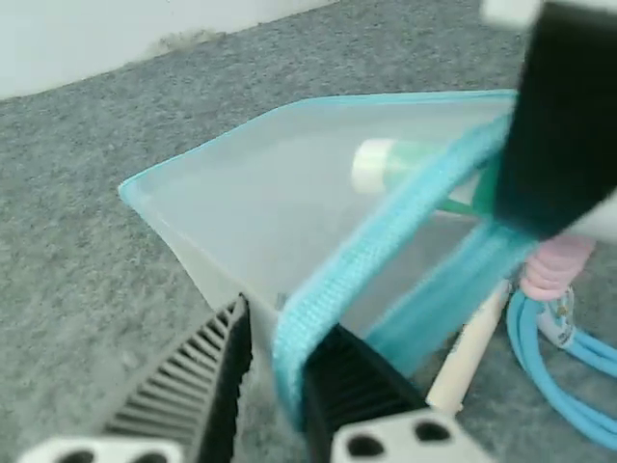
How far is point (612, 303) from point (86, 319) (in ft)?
0.844

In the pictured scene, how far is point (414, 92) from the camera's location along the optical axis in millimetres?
316

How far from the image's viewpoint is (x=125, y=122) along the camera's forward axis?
0.337 metres

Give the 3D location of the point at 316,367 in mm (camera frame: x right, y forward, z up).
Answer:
(2, 97, -30)

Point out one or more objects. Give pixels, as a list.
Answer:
- pouch [290, 193]

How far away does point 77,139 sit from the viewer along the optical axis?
331mm

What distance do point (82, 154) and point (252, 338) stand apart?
0.260 m

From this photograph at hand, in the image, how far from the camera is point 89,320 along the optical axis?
22.7 cm

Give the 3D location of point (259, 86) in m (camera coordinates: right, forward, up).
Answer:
(-0.038, 0.347, 0.117)

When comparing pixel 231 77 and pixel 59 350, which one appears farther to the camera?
pixel 231 77

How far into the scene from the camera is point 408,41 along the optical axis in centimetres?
36.0

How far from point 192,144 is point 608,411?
279 mm

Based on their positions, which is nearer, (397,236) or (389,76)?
(397,236)

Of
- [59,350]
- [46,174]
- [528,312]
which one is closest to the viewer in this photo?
[528,312]

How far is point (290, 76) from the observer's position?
35.0 centimetres

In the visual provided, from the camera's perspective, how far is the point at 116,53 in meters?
0.385

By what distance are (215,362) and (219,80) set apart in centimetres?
31.0

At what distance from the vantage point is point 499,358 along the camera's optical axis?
190 mm
